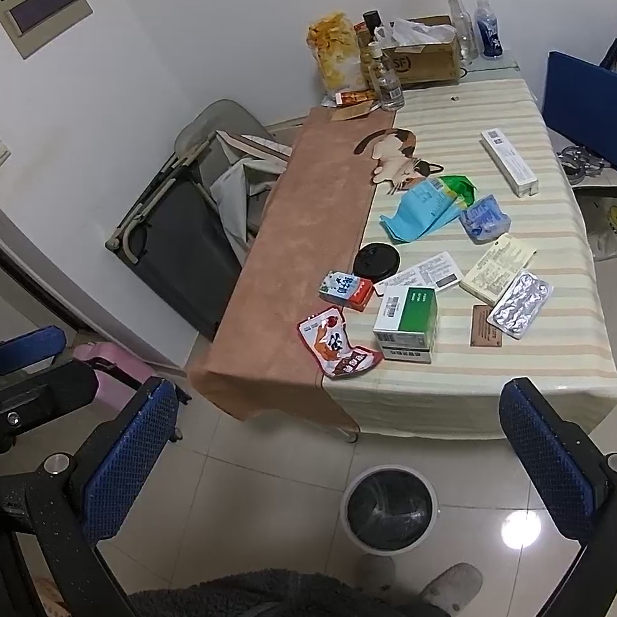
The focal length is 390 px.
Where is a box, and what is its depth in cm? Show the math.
Position in the image: (408, 309)
Endpoints: (403, 349), (407, 285)
Span in the image = sqrt((407 - 403)**2 + (349 - 285)**2) = 64 px
Real span ~ 9.2 cm
Depth = focal length * real span / span in the image = 390 * 9.2 / 64 = 56.1 cm
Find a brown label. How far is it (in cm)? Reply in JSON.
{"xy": [485, 334], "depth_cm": 56.1}
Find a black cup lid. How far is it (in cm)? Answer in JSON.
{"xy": [377, 261], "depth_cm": 71.1}
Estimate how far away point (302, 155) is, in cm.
106.2
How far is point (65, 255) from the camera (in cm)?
106.3
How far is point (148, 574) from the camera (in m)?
1.05
